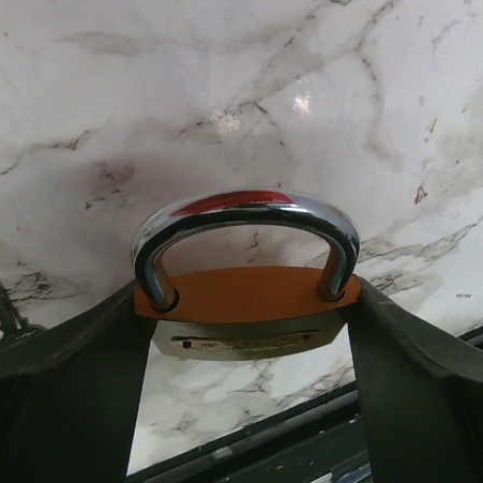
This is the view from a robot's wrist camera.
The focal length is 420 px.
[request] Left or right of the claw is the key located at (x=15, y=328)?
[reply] left
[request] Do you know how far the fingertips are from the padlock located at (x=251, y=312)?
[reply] 1.2 inches
